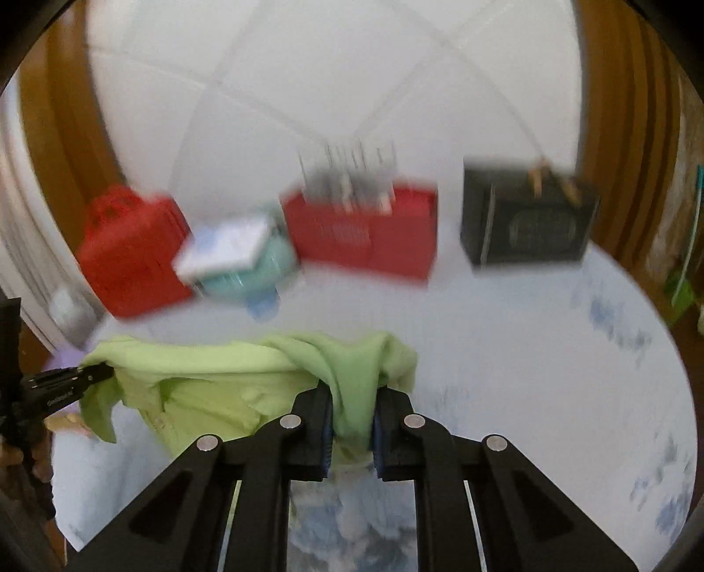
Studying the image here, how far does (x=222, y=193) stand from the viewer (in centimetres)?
70.9

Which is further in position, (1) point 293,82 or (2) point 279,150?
(2) point 279,150

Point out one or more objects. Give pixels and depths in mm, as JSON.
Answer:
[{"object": "red paper bag", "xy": [364, 232], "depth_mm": 435}, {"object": "black gift bag", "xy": [528, 224], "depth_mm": 391}, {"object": "floral tablecloth", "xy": [549, 396], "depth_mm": 283}]

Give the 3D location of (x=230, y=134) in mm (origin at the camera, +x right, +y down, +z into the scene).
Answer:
(-323, -443, 586)

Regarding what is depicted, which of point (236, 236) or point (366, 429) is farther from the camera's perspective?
point (236, 236)

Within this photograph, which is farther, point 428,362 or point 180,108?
point 180,108

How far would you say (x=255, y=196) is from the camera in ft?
2.376

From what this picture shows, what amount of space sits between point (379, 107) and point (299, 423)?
0.696 metres

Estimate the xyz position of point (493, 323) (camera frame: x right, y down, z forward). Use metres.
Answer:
(0.229, 0.041, 0.390)

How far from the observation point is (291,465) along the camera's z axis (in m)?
0.061

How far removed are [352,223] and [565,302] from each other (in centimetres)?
41.8

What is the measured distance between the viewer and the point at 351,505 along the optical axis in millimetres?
242

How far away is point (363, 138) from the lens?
60.9cm

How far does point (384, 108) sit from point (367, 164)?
0.164m

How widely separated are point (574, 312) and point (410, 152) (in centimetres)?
54.3

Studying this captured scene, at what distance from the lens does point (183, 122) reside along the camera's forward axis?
1.763 ft

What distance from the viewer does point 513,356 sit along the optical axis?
34.1 centimetres

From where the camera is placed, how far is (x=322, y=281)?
519 mm
